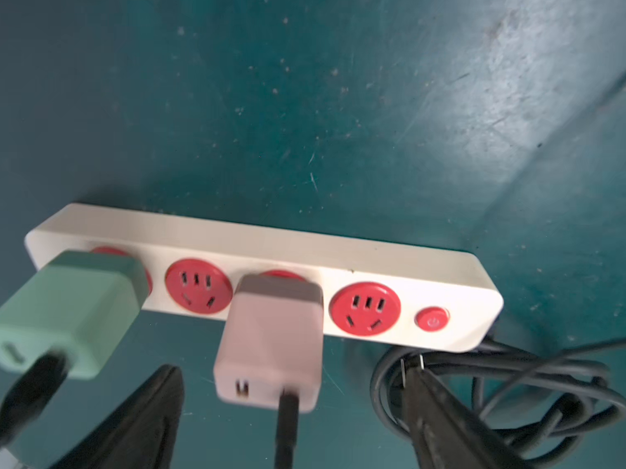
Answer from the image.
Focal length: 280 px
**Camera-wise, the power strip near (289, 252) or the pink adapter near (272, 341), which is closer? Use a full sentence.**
Of the power strip near (289, 252) and the pink adapter near (272, 341), the one in front from the camera's view is the pink adapter.

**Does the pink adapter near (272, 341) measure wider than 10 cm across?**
Nope.

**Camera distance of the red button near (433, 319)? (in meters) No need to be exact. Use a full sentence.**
The depth of the red button near (433, 319) is 0.14 m.

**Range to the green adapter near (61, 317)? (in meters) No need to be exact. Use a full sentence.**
The z-distance from the camera to the green adapter near (61, 317) is 0.11 m.

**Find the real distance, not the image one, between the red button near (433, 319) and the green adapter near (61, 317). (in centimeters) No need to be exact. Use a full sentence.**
The straight-line distance between the red button near (433, 319) and the green adapter near (61, 317) is 17 cm.

